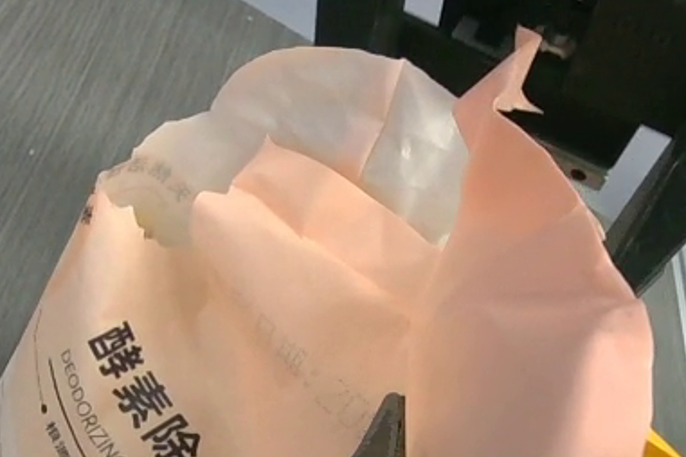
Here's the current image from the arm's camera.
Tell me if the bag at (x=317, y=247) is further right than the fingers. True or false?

False.

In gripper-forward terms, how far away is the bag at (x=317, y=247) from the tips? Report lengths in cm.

Something like 3.1cm.

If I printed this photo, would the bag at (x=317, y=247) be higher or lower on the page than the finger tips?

The bag at (x=317, y=247) is higher in the photo.

